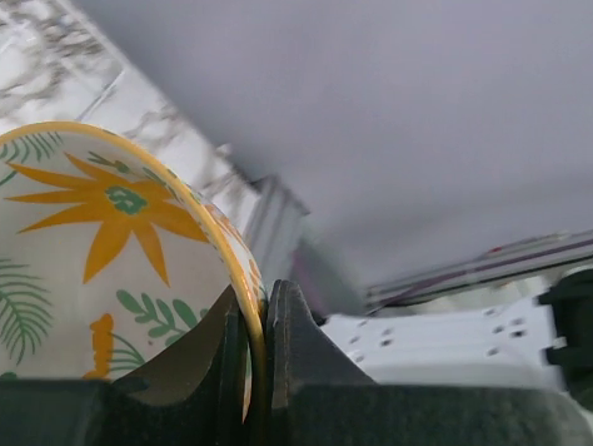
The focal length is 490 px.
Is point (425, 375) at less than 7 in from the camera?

No.

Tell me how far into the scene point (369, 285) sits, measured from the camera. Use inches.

33.4 in.

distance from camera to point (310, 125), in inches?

25.4 in.

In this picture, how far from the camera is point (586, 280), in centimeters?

37.1 cm.

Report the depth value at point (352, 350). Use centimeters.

42.3 cm.

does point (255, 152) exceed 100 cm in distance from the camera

No.

